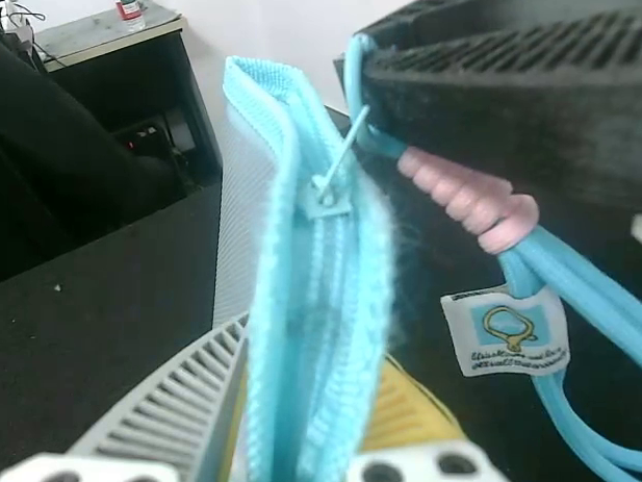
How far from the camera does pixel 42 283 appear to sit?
0.346 meters

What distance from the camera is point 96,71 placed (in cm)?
137.4

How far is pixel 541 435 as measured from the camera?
222mm

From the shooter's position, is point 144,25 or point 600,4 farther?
point 144,25

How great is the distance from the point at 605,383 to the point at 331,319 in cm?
20.5

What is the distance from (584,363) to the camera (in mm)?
242

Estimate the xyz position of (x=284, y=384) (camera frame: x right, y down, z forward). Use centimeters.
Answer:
(-0.7, 2.6, 8.8)

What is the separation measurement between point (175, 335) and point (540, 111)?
0.891 feet

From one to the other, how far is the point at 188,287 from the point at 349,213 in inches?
9.77

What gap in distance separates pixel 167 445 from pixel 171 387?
0.013 metres

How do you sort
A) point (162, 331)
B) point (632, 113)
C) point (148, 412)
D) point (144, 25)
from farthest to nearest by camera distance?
point (144, 25)
point (162, 331)
point (148, 412)
point (632, 113)

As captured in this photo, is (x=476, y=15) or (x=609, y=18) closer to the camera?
(x=609, y=18)

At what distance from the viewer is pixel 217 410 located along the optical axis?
0.082m

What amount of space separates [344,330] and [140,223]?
0.324 m

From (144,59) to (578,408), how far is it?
4.985 ft

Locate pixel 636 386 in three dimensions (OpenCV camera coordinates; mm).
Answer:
(150, 69, 230)

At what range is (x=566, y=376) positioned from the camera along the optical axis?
0.240 metres

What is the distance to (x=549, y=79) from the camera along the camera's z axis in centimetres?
6.2

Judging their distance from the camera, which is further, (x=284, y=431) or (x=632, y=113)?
(x=284, y=431)

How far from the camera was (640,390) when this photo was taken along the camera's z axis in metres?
0.229

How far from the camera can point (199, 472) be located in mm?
71

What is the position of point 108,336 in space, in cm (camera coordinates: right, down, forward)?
(-13.6, 6.1, 30.4)

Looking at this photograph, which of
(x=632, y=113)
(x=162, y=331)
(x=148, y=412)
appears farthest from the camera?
(x=162, y=331)
